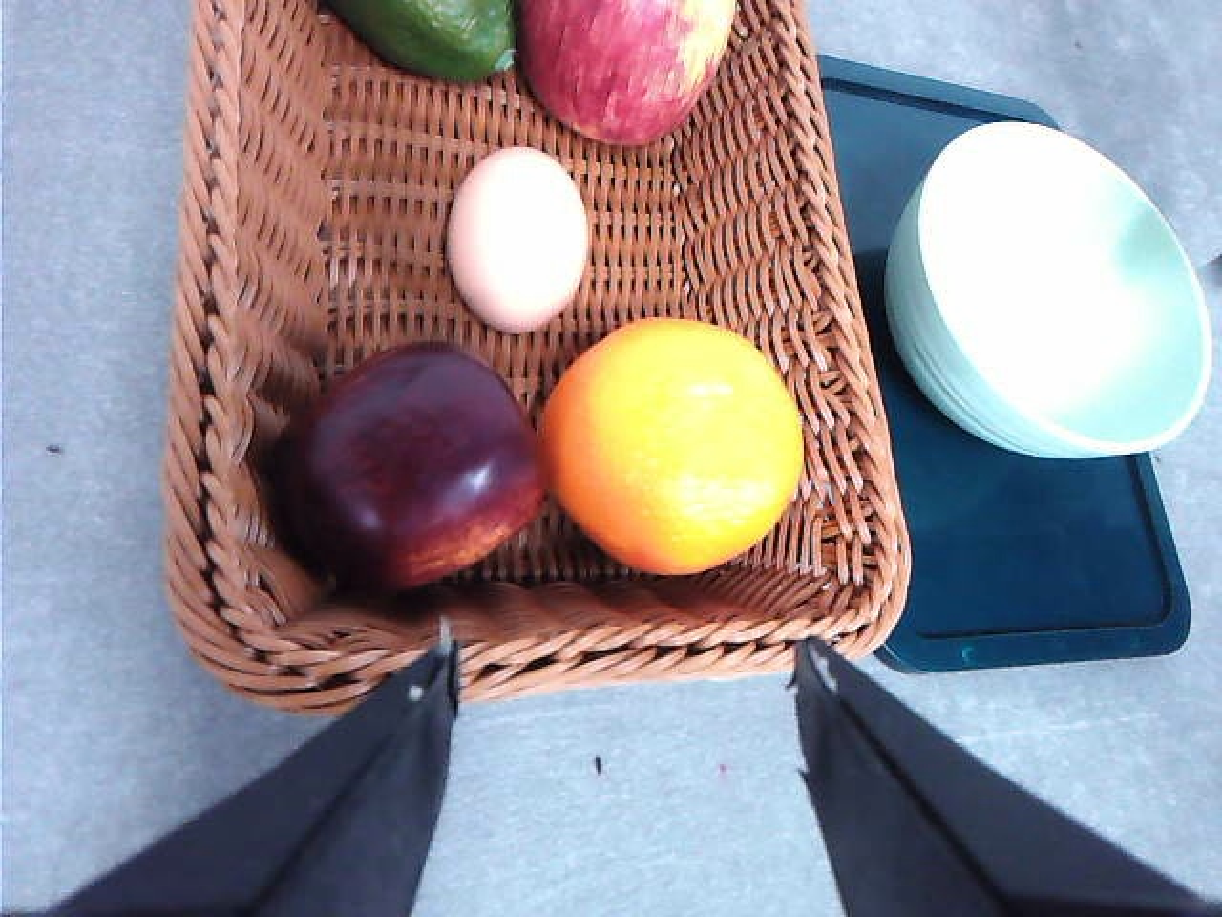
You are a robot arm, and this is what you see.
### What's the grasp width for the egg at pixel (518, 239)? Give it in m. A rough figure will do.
0.04 m

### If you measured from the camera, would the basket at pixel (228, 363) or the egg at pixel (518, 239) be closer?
the basket

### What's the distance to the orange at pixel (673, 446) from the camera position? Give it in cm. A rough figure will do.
24 cm

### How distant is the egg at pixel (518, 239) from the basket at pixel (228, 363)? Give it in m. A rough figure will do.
0.10 m

